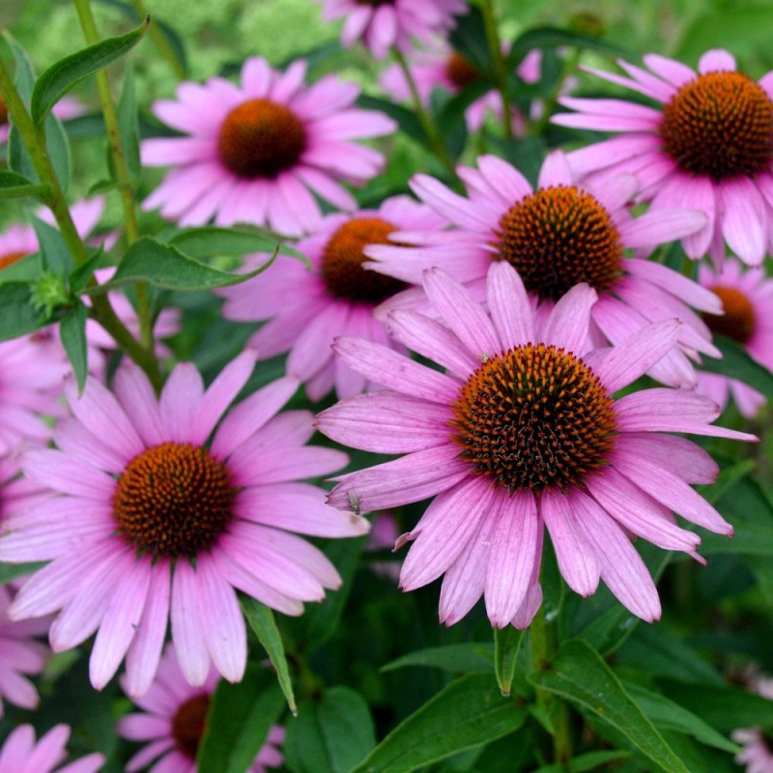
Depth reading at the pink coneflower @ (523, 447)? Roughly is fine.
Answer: about 31 cm
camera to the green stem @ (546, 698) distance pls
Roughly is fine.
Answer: about 34 cm
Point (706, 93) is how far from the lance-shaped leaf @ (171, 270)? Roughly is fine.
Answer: about 16 cm
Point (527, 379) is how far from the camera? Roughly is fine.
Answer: about 31 cm
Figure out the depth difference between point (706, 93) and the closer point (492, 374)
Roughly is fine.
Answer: about 8 cm
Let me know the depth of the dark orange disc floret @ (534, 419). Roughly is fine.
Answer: about 31 cm
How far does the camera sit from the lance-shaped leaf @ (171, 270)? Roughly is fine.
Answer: about 34 cm
